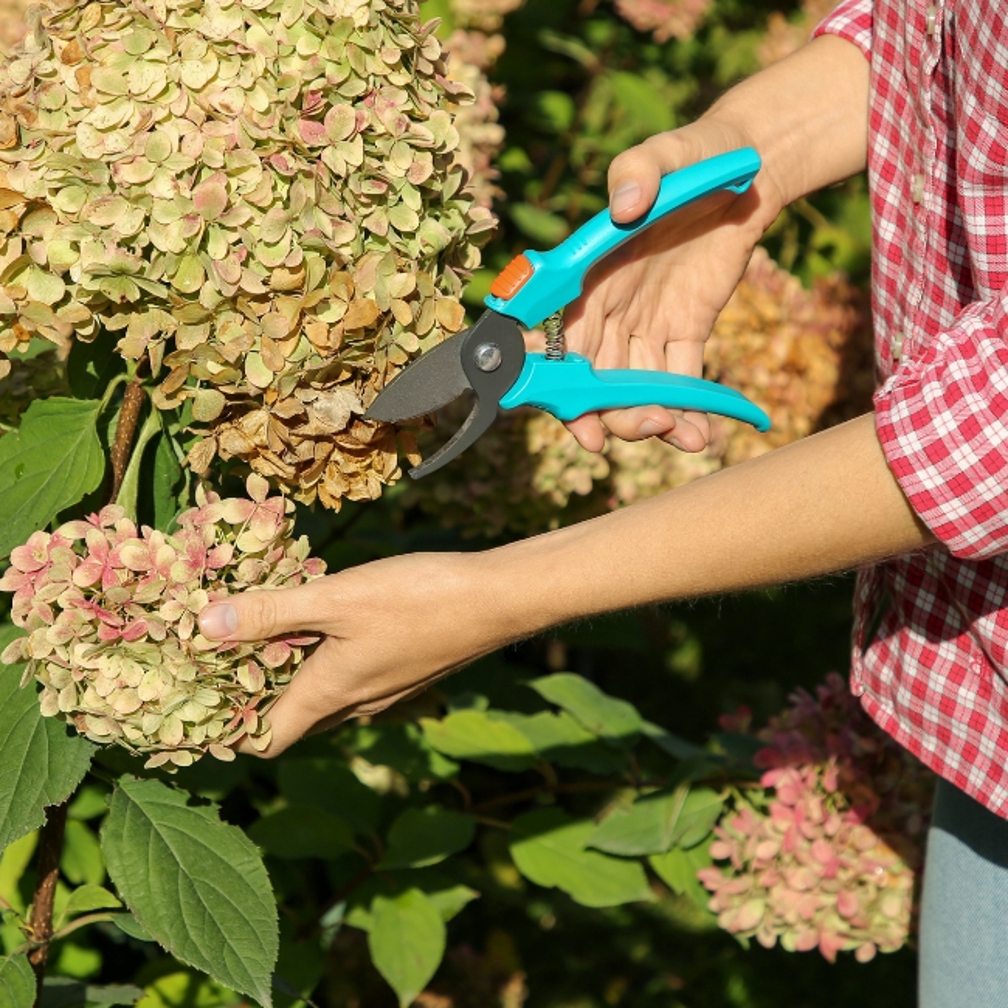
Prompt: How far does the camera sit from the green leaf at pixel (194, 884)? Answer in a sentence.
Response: The photo places the green leaf at pixel (194, 884) at a depth of 89.1 cm.

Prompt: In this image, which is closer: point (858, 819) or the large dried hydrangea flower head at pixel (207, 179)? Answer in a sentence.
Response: Out of point (858, 819) and the large dried hydrangea flower head at pixel (207, 179), closest to the camera is the large dried hydrangea flower head at pixel (207, 179).

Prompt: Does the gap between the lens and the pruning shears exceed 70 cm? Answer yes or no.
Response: Yes

